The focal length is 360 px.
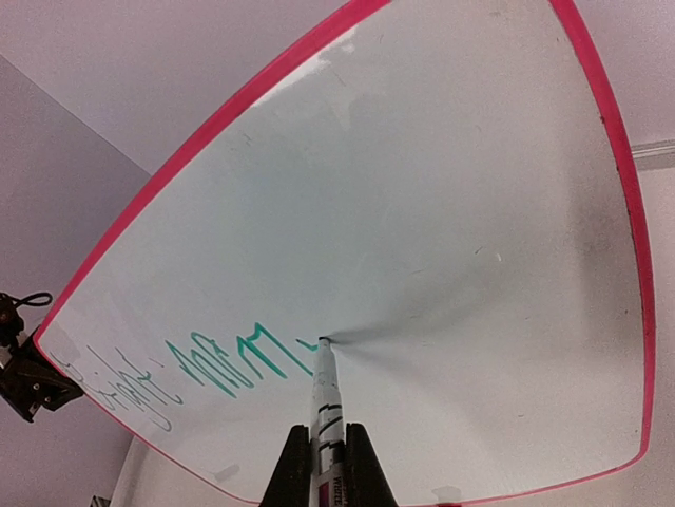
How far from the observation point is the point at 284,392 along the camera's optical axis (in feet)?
0.579

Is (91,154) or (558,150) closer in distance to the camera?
(558,150)

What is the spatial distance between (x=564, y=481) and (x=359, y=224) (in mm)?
241

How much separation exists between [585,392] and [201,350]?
0.622 feet

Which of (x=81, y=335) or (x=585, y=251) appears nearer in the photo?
(x=585, y=251)

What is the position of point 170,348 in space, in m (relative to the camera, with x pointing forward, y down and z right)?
(0.179, 0.050, -0.086)

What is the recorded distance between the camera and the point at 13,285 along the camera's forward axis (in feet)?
1.764

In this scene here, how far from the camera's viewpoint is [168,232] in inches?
5.10

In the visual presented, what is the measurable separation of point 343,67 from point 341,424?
0.316ft

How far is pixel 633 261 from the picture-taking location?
0.093 metres

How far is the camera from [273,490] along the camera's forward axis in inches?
2.49

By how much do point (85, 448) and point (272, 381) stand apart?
0.748m

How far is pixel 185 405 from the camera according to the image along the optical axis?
21.9cm

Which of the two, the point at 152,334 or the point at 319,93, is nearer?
the point at 319,93

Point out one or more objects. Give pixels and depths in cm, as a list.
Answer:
- marker (325,391): 11.1 cm

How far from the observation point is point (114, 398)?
0.840 feet

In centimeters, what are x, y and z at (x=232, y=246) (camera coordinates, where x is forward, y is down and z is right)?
(12.6, -0.3, -3.5)

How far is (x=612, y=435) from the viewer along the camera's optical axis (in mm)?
149
